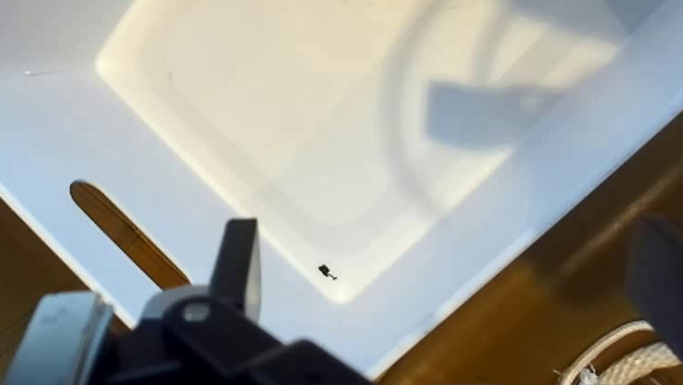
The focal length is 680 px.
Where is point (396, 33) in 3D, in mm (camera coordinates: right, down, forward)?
(36, -105, 448)

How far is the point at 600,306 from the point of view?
48.1 centimetres

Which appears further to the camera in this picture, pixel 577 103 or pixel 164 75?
pixel 164 75

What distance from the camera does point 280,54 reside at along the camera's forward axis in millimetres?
467

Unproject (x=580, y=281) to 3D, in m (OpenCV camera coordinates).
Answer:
(0.165, 0.061, 0.479)

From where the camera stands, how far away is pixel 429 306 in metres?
0.343

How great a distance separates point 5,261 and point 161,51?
178mm

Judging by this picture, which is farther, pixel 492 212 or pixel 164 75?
pixel 164 75

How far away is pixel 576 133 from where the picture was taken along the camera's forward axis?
0.361m

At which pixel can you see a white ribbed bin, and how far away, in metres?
[1, 123], 0.396 metres

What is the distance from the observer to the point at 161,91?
493 mm

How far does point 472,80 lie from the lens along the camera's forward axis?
1.466 ft

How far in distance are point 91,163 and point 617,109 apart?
0.313 meters

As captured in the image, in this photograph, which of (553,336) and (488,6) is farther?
(553,336)

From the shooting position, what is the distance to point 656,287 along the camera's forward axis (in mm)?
152

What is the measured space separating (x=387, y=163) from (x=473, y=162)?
59mm

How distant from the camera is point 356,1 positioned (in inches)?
17.66

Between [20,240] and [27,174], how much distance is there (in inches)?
3.99
